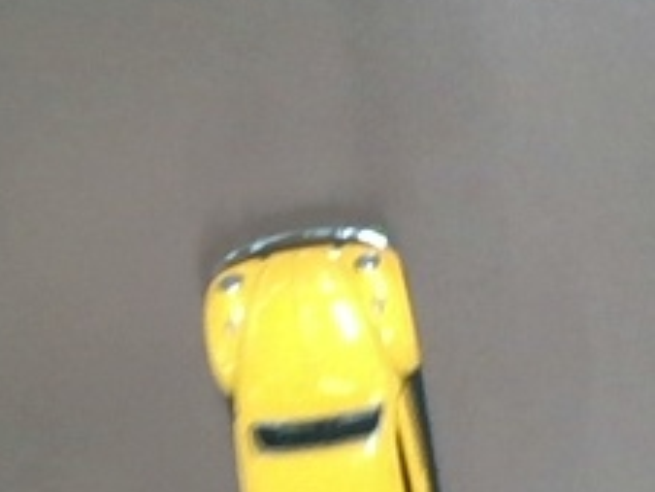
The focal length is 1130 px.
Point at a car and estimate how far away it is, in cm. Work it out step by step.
Pixel: (333, 461)
Opposite edges: (240, 482), (432, 450)
Size in the image = √((432 - 240)² + (482 - 450)²) = 195 px
Real size ≈ 4.4 cm
Depth = focal length × real size / size in the image = 1130 × 4.4 / 195 = 25.5 cm
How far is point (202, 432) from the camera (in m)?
0.272
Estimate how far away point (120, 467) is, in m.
0.274
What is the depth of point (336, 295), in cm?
24.0
